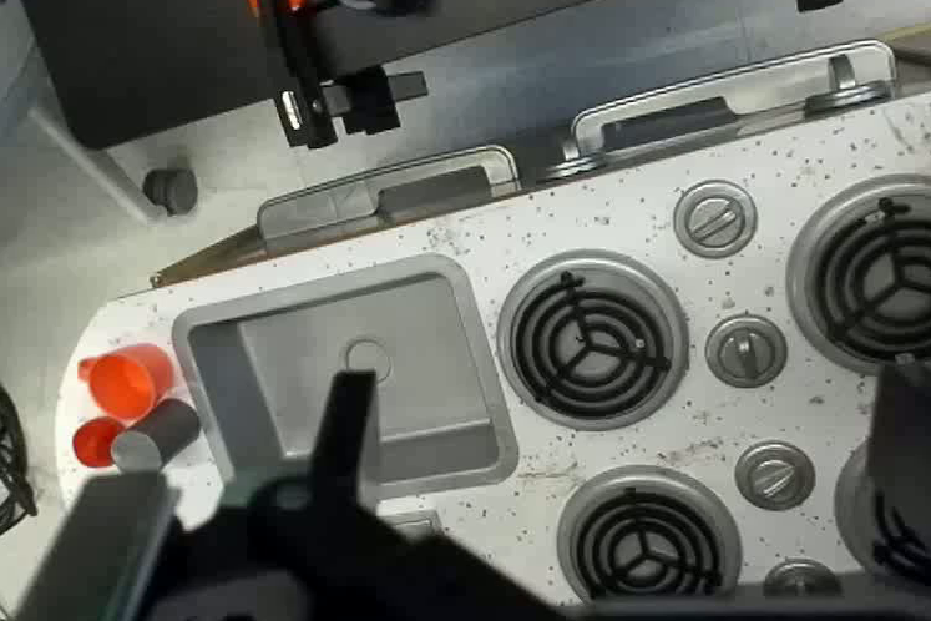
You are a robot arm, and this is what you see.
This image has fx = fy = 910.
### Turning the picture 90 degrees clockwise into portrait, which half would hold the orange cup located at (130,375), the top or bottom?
top

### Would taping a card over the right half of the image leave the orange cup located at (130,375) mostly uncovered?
yes

